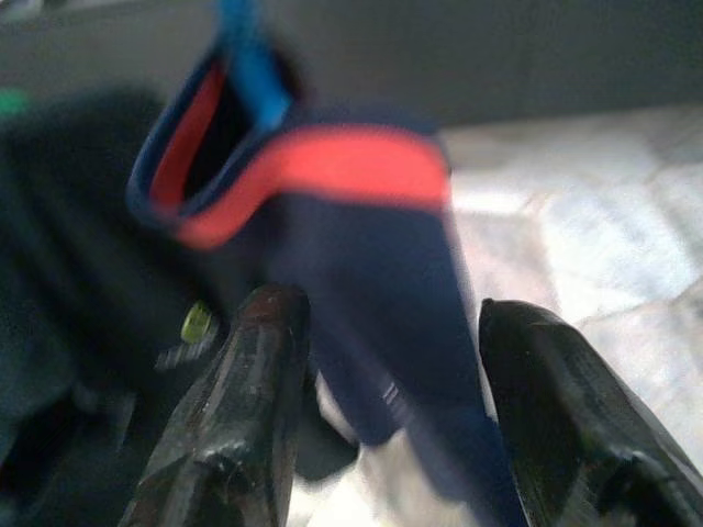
The spot at column 422, row 312 is how far from the camera (metres)? Answer: 0.102 meters.
How much deeper does the spot at column 350, row 490 sit in the image than the spot at column 512, row 326 (metres)? Answer: 0.688 meters.
i need the depth for the spot at column 516, row 240
(Unit: metres) Answer: 0.993 meters.
Is the camera more than 1 meter away from the spot at column 459, row 86? Answer: No.
Give the depth of the spot at column 558, row 212 relative to the camera. (Unit: metres) Answer: 1.012 meters.
How much distance separates the camera from the spot at column 647, row 314 (metres)? Answer: 0.853 meters.
Checking: how far is the spot at column 459, row 86 from the spot at column 516, row 240 (metres)? Answer: 0.362 meters.
Straight-line distance, the spot at column 422, row 312 to the spot at column 350, row 490 (metres)? Answer: 0.773 meters.
